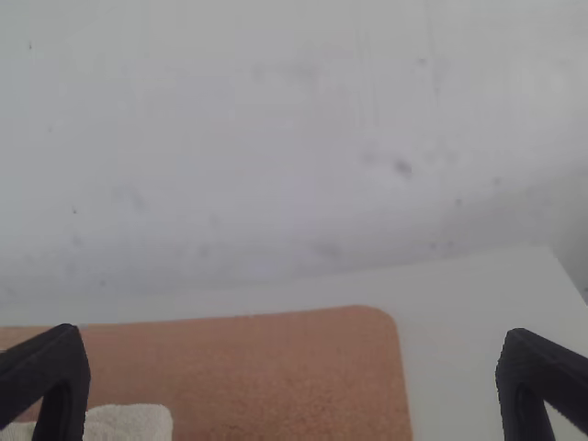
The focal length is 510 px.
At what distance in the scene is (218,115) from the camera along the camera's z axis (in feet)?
2.454

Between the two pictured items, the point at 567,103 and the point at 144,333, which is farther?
the point at 567,103

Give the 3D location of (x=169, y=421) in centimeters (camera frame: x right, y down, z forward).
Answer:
(-10.0, 14.5, 35.1)

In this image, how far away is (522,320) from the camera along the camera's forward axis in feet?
1.329

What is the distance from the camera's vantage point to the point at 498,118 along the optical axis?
724 mm

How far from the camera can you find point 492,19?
647 mm

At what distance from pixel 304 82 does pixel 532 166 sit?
1.308 ft

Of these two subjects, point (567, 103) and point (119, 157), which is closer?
point (567, 103)

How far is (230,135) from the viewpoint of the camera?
30.07 inches

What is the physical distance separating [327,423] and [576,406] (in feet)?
0.953

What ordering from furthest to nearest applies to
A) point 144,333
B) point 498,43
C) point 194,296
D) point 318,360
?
point 498,43, point 194,296, point 144,333, point 318,360

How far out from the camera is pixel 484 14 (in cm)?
64.5

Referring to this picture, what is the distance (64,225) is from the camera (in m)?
0.859

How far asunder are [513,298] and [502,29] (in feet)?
1.449

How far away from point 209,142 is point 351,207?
248mm

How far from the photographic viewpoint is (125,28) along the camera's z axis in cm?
67.8

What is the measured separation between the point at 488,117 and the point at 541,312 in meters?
0.411

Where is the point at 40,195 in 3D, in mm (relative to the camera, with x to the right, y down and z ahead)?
(-485, -69, 829)

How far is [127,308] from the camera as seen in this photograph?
53.8cm

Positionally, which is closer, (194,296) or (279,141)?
(194,296)

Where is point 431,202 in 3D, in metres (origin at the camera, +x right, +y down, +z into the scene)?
(0.212, -0.048, 0.803)

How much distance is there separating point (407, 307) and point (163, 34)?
0.530m

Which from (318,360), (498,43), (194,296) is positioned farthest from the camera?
(498,43)
